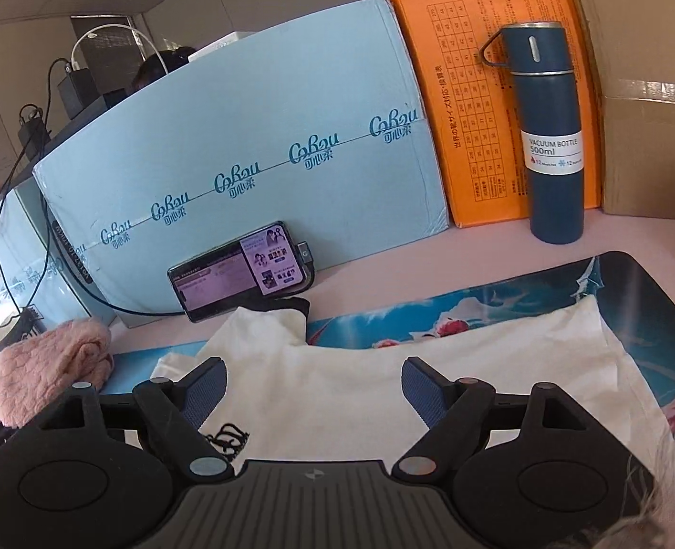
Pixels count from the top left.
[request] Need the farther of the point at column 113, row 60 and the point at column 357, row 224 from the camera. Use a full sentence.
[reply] Of the point at column 113, row 60 and the point at column 357, row 224, the more remote from the camera is the point at column 113, row 60.
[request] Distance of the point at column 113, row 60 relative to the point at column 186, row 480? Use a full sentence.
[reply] The point at column 186, row 480 and the point at column 113, row 60 sit about 163.7 inches from each other.
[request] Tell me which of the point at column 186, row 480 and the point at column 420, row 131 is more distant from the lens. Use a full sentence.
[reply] Measured from the camera, the farther of the point at column 186, row 480 and the point at column 420, row 131 is the point at column 420, row 131.
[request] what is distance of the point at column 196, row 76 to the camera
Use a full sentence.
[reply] Looking through the camera, the point at column 196, row 76 is about 11.8 inches away.
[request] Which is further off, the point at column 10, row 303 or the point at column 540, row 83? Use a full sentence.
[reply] Of the pair the point at column 10, row 303 and the point at column 540, row 83, the one farther out is the point at column 10, row 303.
